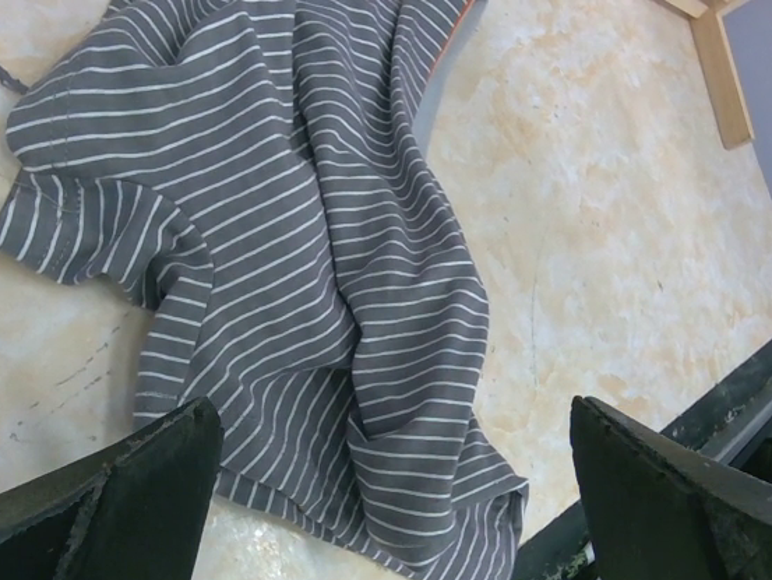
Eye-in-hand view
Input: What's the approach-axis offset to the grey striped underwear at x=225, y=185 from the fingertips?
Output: 8.8 cm.
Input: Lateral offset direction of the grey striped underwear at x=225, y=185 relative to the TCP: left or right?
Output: Left.
